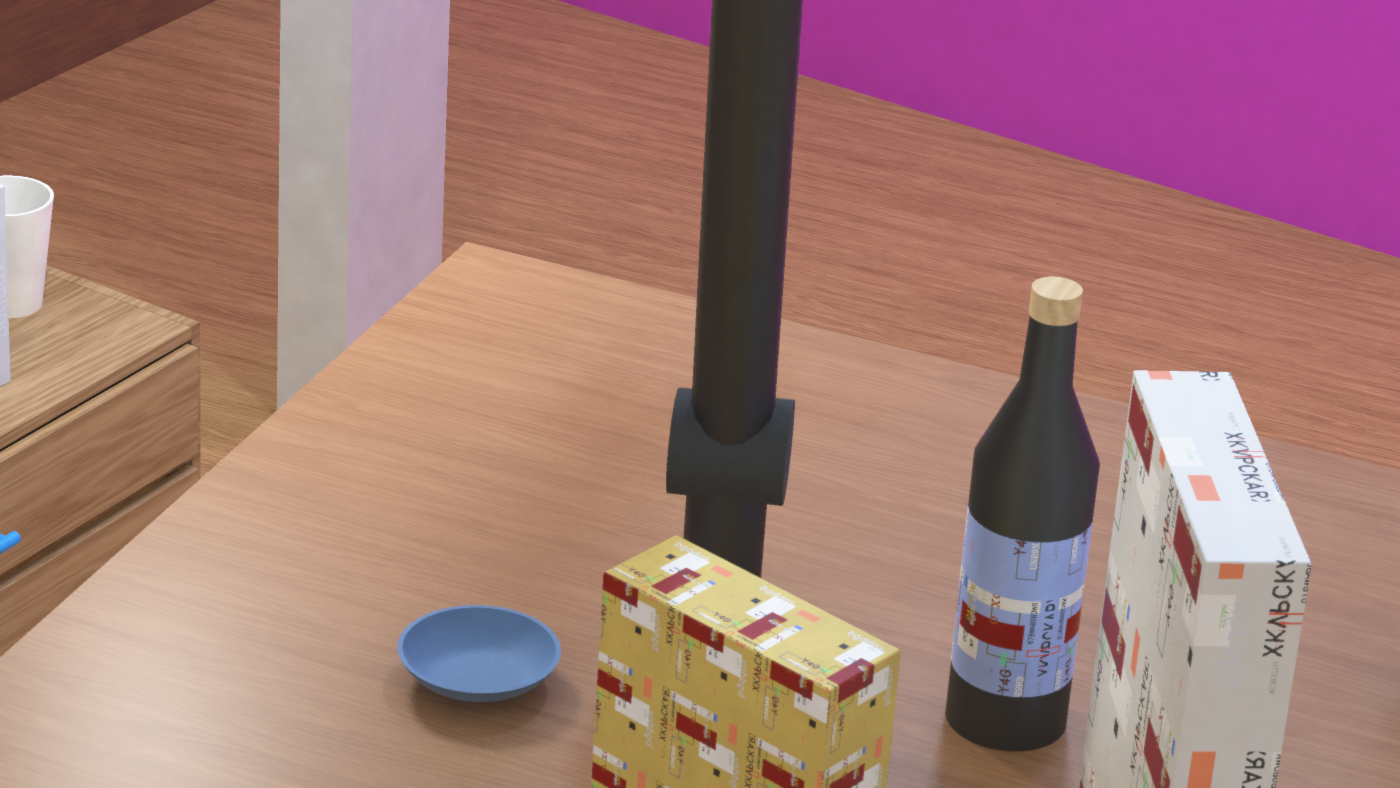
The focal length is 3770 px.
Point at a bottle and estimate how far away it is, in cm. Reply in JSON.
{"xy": [1026, 544], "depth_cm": 225.0}
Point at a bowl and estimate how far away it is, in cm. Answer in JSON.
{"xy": [479, 652], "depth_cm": 237.5}
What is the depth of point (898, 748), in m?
2.316
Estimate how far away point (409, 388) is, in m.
2.681
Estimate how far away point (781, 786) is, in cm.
203.4
